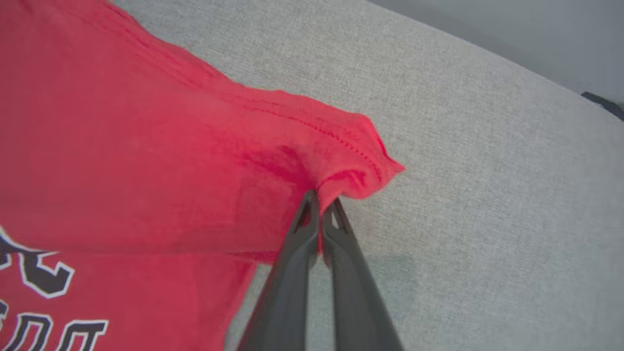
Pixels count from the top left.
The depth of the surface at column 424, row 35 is 18.9 centimetres.
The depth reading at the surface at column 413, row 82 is 18.1 centimetres.
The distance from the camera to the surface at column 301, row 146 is 14.7 centimetres.
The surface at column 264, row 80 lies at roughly 16.6 centimetres from the camera.
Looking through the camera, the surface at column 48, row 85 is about 14.8 centimetres away.
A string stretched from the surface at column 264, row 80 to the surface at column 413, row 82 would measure 11.1 centimetres.
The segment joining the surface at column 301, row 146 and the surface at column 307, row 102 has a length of 3.6 centimetres.
